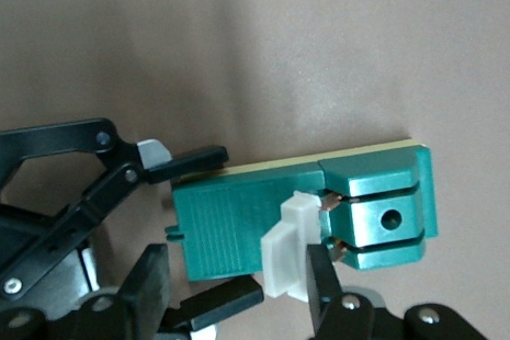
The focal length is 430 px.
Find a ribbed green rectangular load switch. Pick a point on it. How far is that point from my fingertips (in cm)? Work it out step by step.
Where the fingertips would meet: pixel (233, 273), depth ≈ 16.4 cm
Ribbed green rectangular load switch: pixel (376, 213), depth ≈ 17.6 cm
Forward = object depth - fingertip depth = 17.6 - 16.4 = 1.2 cm
Right of the fingertips ≈ 5.9 cm
Down from the fingertips ≈ -2.0 cm
Straight-line distance = sqrt(forward^2 + right^2 + down^2) = sqrt(1.2^2 + 5.9^2 + (-2.0)^2) = 6.3 cm
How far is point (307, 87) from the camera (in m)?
0.216
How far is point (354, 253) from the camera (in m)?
0.180
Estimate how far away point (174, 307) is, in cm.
22.6
